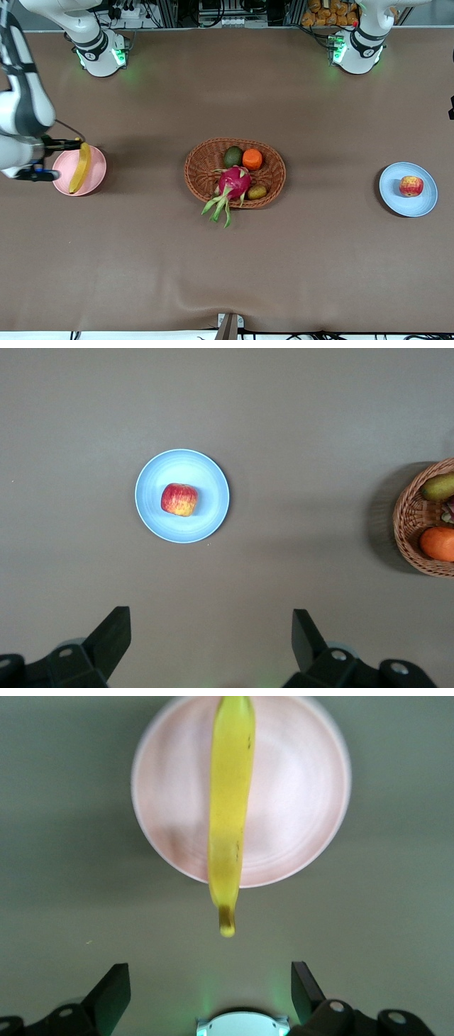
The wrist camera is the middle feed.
The apple seen at (180,499) — how wide is it in reality?
[1] 6.9 centimeters [2] 22.2 centimeters [3] 12.4 centimeters
1

I'd like the distance from the camera to the apple seen at (180,499).
[1] 52.9 centimeters [2] 32.0 centimeters [3] 87.3 centimeters
1

